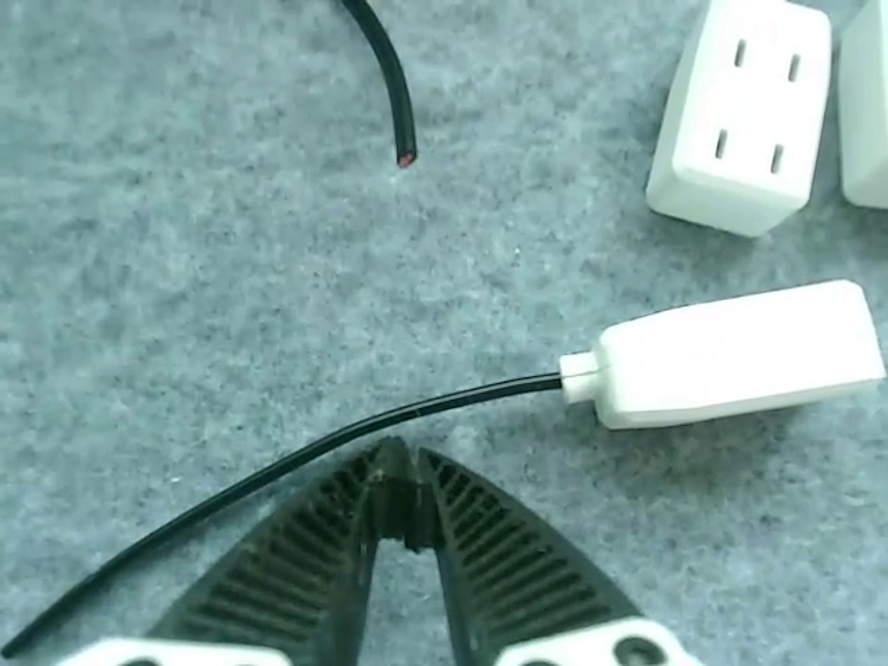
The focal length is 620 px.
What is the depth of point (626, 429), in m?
0.139
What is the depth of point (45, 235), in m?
0.150
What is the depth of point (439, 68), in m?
0.157
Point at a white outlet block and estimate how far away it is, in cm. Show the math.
Pixel: (743, 113)
Edges: (669, 95), (820, 131)
Span in pixels = √((820 - 669)² + (131 - 95)²) = 155 px
Physical span ≈ 3.2 cm
Depth = focal length · physical span / span in pixels = 620 · 3.2 / 155 = 12.8 cm
